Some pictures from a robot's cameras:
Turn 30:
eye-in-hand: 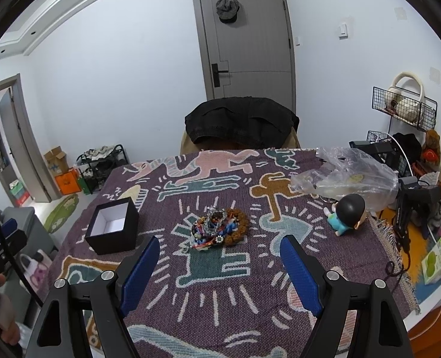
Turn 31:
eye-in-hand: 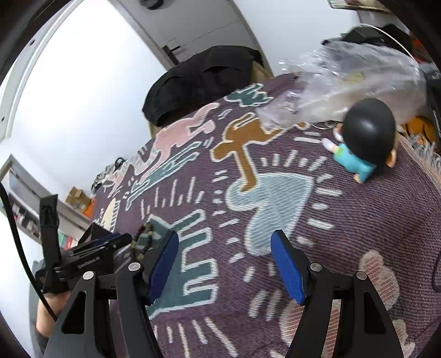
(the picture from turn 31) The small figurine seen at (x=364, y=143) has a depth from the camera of 10 cm.
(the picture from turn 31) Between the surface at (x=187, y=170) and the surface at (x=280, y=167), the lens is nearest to the surface at (x=280, y=167).
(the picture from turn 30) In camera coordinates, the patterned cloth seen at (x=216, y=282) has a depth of 26 cm.
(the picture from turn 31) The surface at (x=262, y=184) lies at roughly 21 cm from the camera.
